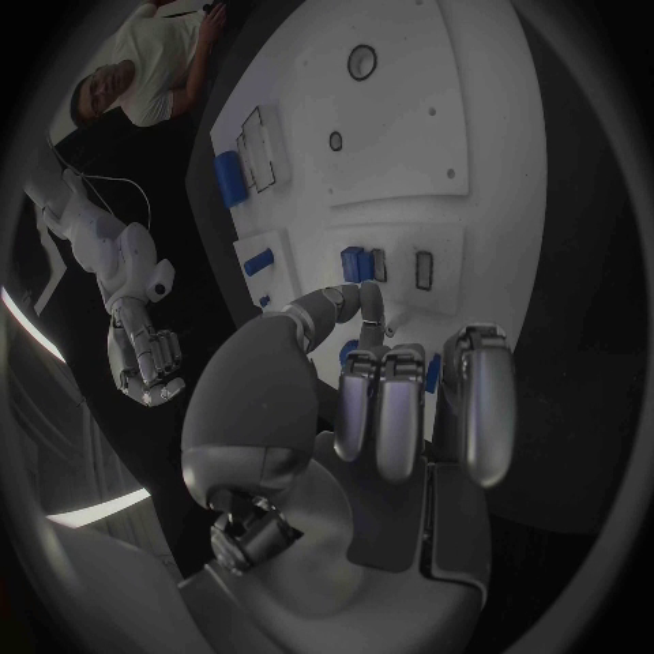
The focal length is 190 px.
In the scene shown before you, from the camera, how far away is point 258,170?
153mm

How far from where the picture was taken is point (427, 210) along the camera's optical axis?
3.82 inches

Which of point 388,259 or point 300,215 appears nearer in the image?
point 388,259

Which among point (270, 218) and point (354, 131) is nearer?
point (354, 131)

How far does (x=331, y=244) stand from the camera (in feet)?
0.505

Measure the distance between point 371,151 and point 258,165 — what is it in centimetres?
12.1

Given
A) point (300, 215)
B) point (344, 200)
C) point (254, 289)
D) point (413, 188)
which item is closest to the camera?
point (413, 188)

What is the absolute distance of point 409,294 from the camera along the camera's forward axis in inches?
4.98

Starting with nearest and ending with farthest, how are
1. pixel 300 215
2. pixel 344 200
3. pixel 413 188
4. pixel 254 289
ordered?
pixel 413 188 < pixel 344 200 < pixel 300 215 < pixel 254 289

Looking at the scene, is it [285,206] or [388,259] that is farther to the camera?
[285,206]

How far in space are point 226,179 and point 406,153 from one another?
206mm

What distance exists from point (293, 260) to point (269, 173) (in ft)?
0.278

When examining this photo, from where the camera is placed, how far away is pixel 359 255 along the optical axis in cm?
13.0

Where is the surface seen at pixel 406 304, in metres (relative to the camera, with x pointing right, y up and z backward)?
(0.061, 0.014, -0.139)

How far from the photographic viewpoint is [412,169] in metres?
0.086

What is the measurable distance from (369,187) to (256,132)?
12.3cm

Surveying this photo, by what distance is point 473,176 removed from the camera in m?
0.069

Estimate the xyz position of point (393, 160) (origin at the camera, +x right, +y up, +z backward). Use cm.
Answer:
(3.8, 8.0, -9.0)

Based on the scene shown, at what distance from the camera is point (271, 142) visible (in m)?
0.129

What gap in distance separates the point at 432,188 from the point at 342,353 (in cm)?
16.5

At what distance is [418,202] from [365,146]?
44mm

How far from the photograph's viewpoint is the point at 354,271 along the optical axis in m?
0.135

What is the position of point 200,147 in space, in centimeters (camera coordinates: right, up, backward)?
(-25.7, 28.8, -24.8)
